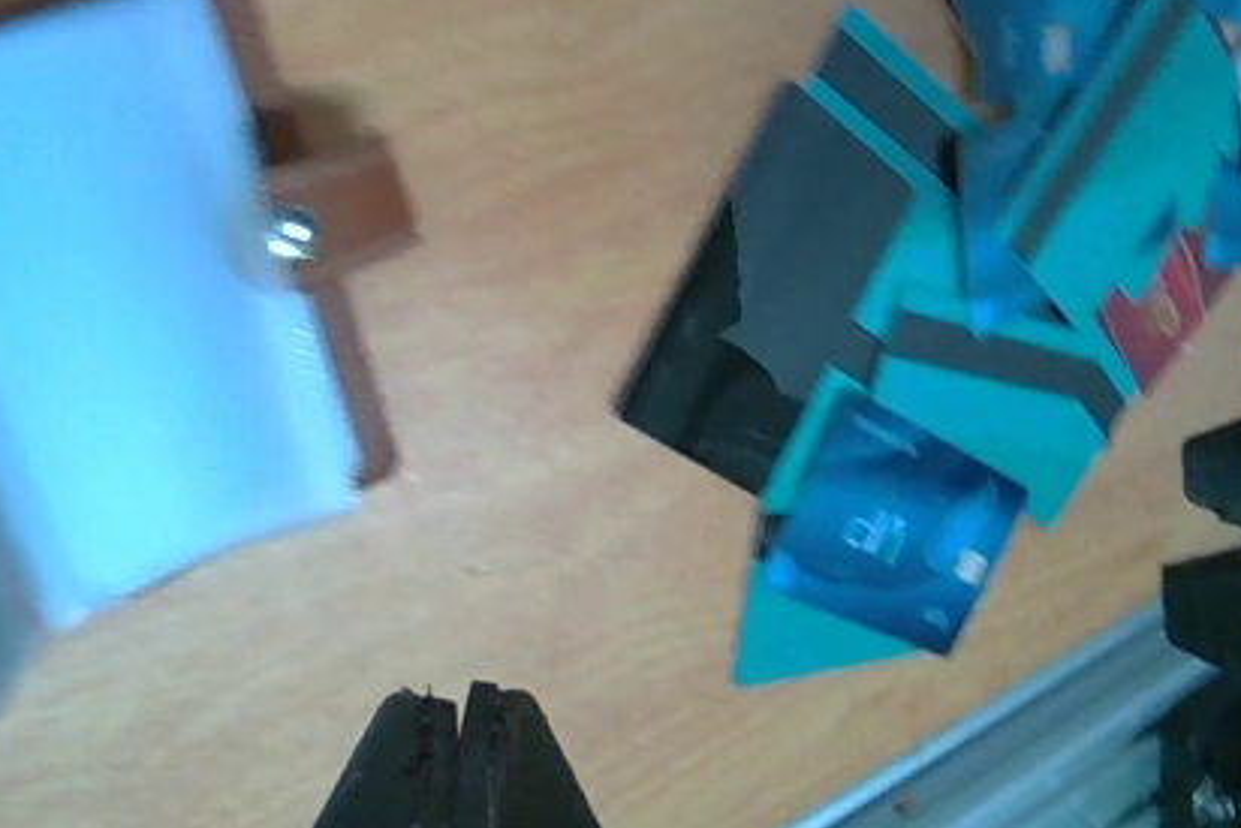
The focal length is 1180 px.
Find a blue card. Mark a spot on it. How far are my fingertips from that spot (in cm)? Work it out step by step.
Where the fingertips would meet: at (456, 755), depth ≈ 9.5 cm
Blue card: at (890, 543), depth ≈ 31.2 cm
Forward = object depth - fingertip depth = 31.2 - 9.5 = 21.7 cm
Right of the fingertips ≈ 11.7 cm
Down from the fingertips ≈ 2.1 cm
Total distance = sqrt(forward^2 + right^2 + down^2) = sqrt(21.7^2 + 11.7^2 + 2.1^2) = 24.7 cm
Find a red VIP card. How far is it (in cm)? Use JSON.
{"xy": [1152, 329], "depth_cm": 34.9}
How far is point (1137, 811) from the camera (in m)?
0.41
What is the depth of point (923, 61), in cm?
28.2
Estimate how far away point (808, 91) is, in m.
0.27
